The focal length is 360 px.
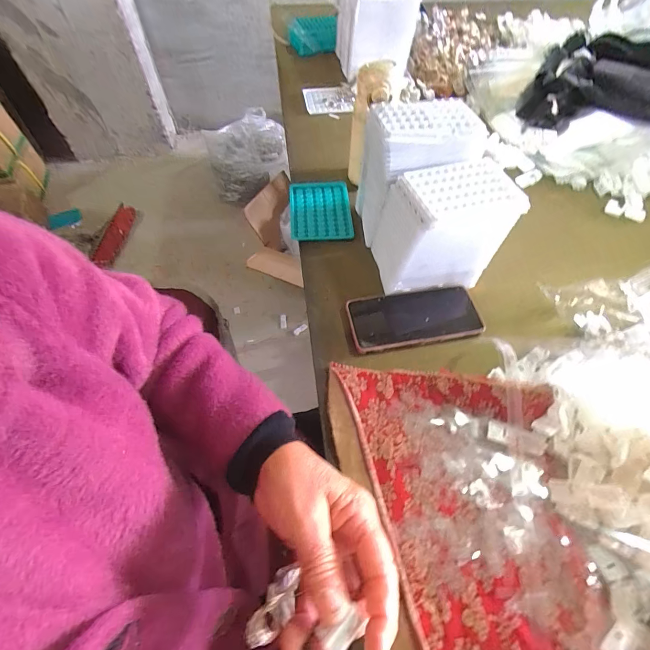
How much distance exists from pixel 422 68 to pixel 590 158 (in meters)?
0.408

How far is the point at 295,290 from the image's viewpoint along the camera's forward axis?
1324 mm

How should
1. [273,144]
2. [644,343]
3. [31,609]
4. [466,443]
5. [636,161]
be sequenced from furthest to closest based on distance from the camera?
[273,144]
[636,161]
[644,343]
[466,443]
[31,609]

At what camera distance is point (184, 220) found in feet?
5.314

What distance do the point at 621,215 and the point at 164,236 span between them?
59.16 inches

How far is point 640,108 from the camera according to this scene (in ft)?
2.472

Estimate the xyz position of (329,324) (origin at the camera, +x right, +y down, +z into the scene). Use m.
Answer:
(0.005, -0.001, 0.460)

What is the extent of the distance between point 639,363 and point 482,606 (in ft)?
0.995

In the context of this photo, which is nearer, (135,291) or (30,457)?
(30,457)

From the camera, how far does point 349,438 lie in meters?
0.375

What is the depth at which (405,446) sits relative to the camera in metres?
0.372

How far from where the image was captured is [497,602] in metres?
0.304

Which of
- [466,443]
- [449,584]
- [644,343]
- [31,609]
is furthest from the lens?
[644,343]

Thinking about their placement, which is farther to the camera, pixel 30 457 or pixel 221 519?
pixel 221 519

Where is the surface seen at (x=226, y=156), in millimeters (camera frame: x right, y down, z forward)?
(-422, -722, 1530)

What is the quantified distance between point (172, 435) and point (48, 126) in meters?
1.991

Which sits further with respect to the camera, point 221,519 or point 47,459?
point 221,519

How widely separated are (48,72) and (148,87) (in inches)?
14.96

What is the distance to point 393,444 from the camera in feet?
1.222

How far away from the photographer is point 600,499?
0.327 m

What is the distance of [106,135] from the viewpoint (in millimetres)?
1692

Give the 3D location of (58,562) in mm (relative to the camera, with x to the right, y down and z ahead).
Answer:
(-143, 128, 192)

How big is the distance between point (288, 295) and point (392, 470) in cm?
101.5
